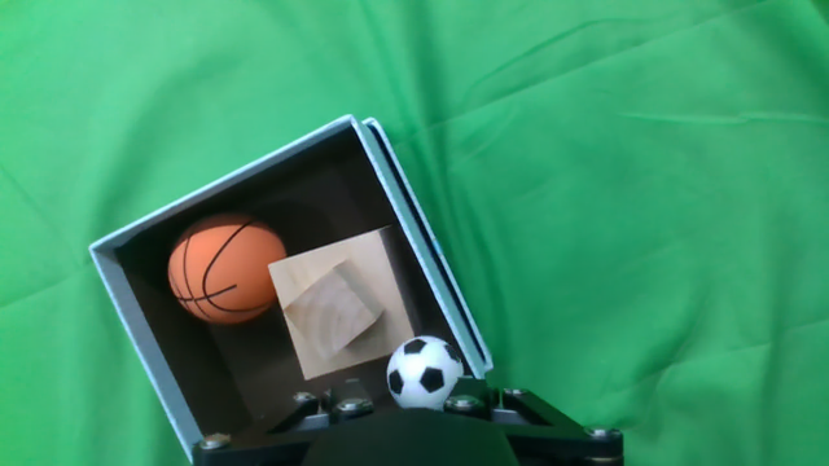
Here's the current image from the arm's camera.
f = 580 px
[request] Counting items across the picture from one side, which side, left or right, should you count from for the soccer ball to be counted before the orange basketball?
[reply] right
[request] If a robot used the soccer ball's position as its estimate of where the orange basketball is, which way would that estimate be off in the image, right or left?
[reply] right
[request] If a loop walks image rows from top to bottom, which of the orange basketball or the soccer ball does it hit last?
[reply] the soccer ball
